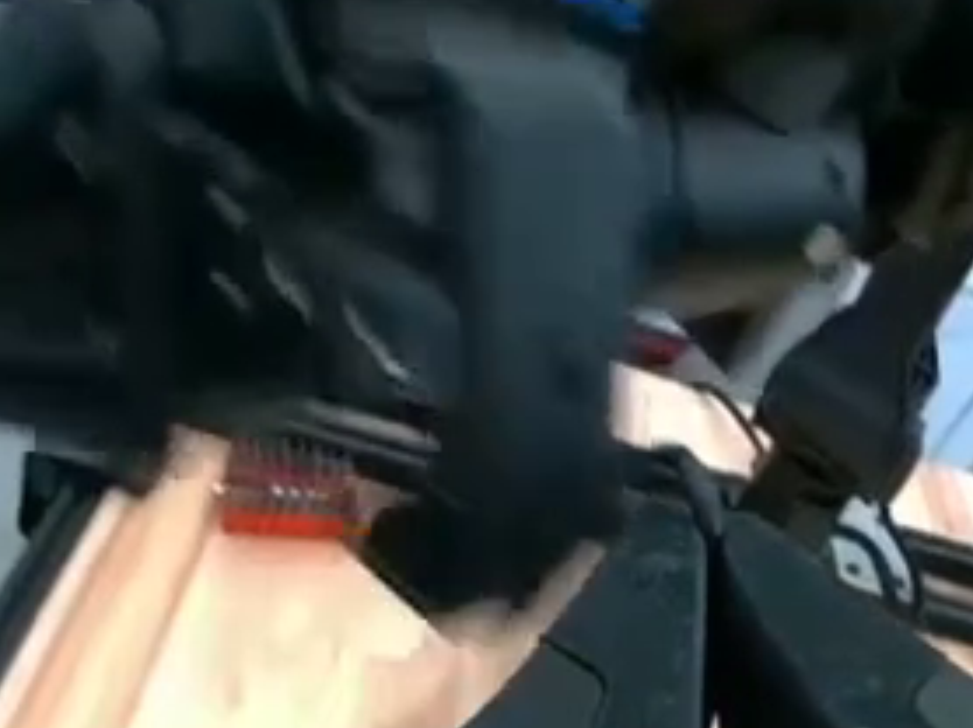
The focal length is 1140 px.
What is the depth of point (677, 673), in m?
0.071
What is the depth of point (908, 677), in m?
0.071
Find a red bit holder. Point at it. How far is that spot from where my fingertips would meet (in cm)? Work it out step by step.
Where the fingertips would meet: pixel (710, 552), depth ≈ 10.9 cm
Red bit holder: pixel (288, 481), depth ≈ 57.2 cm
Forward = object depth - fingertip depth = 57.2 - 10.9 = 46.3 cm
Right of the fingertips ≈ -16.8 cm
Down from the fingertips ≈ 4.3 cm
Total distance = sqrt(forward^2 + right^2 + down^2) = sqrt(46.3^2 + (-16.8)^2 + 4.3^2) = 49.4 cm
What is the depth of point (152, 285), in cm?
13.7
